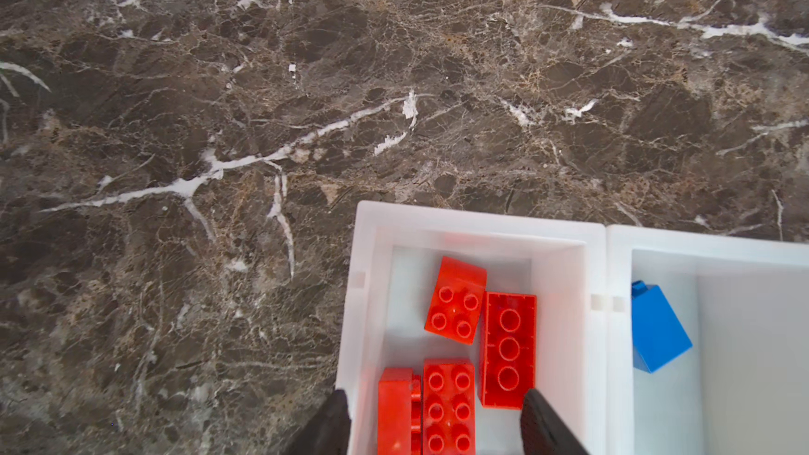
- To look directly at the blue brick at pixel (660, 338), should a person facing the camera head-on turn right or left?
- Left.
- If the blue brick at pixel (660, 338) were slid left in the camera's view with the gripper held still, would the two get closer?
- Yes.
